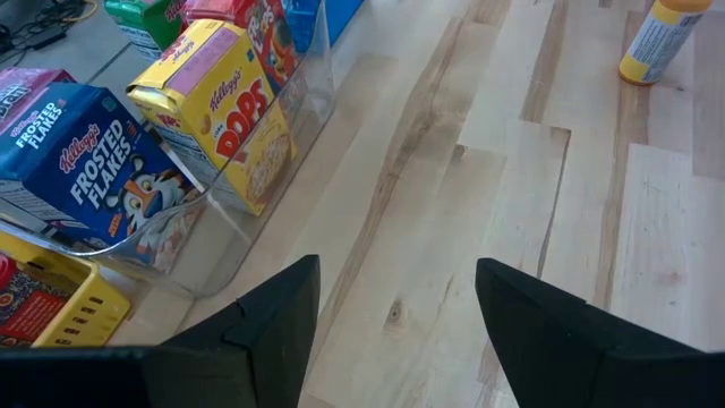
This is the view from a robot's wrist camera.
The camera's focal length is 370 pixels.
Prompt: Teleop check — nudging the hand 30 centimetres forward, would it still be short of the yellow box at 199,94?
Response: No

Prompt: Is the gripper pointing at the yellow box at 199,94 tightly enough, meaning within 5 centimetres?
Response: No

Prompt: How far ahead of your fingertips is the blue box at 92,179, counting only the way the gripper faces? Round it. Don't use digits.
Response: Eleven centimetres

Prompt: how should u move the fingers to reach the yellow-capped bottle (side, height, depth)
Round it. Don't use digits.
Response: Right by twenty-three centimetres; up by nine centimetres; forward by twenty-two centimetres

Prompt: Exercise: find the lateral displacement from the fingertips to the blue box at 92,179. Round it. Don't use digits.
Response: Left by seventeen centimetres

